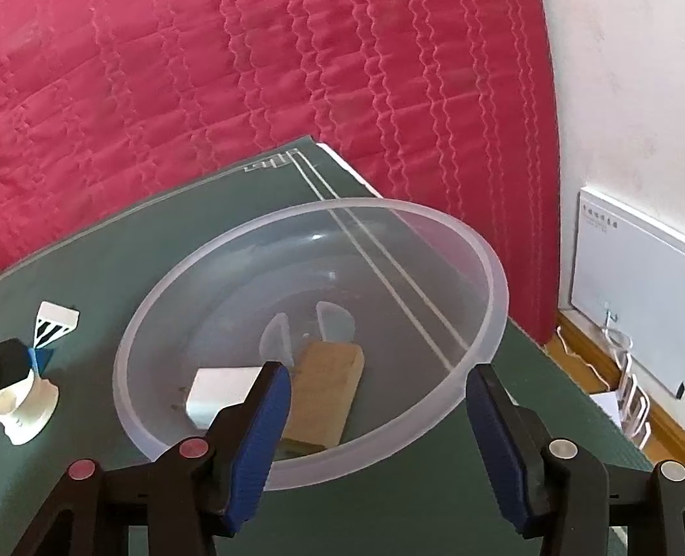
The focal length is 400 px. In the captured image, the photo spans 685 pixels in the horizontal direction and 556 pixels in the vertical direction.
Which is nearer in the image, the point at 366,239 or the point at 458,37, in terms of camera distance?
the point at 366,239

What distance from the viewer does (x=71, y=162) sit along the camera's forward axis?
52.7 centimetres

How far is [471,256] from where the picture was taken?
0.222m

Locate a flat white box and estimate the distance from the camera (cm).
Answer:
[647, 282], 61.2 cm

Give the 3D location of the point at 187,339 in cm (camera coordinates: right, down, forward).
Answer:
(-10.5, 4.2, 25.6)

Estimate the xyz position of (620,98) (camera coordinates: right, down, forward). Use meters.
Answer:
(0.495, -0.324, 0.537)

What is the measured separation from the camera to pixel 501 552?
4.52 inches

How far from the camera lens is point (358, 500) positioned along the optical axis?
5.86 inches

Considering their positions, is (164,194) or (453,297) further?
(164,194)

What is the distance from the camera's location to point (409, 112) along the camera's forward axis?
0.630 meters

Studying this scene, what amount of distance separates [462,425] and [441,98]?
1.999 ft

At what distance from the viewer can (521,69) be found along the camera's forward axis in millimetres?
634

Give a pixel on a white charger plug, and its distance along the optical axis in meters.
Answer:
(220, 388), 0.186 meters

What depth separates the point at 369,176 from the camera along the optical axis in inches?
26.09

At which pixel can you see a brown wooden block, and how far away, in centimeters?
(326,385), 18.2 centimeters

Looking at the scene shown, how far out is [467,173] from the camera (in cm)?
70.3

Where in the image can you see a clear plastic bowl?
(495, 275)

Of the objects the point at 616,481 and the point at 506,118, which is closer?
the point at 616,481

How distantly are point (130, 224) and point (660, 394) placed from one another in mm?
1046

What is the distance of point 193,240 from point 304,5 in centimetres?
40.4

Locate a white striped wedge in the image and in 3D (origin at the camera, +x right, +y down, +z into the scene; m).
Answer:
(55, 324), at (-0.270, 0.045, 0.302)

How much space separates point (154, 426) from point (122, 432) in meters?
0.060
